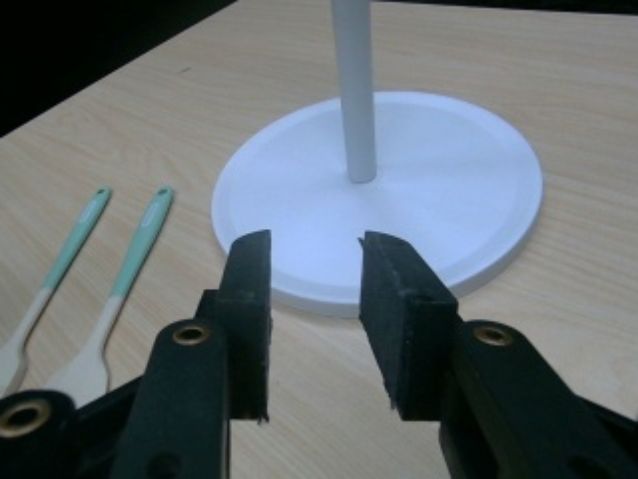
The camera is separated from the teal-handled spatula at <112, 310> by 254 mm.
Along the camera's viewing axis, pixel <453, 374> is 75 mm out.
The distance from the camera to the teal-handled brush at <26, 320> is 257 mm.
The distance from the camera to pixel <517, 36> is 409 mm.
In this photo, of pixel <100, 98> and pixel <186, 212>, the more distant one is pixel <100, 98>.
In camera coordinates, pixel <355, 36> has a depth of 220 mm.
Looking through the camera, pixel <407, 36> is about 447 mm away.
